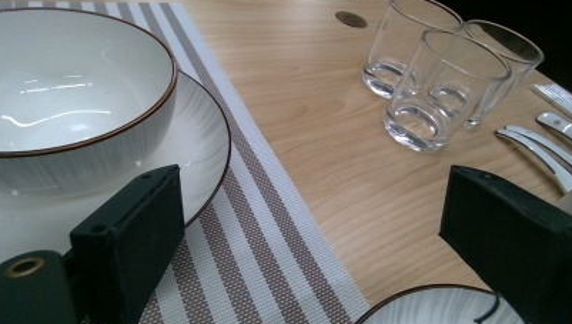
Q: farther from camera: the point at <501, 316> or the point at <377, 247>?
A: point at <377, 247>
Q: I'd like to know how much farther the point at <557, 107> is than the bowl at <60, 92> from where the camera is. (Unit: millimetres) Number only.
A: 222
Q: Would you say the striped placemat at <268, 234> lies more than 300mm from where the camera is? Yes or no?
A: No.
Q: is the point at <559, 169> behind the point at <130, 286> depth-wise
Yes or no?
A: Yes.
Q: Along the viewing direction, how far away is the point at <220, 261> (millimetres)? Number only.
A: 178
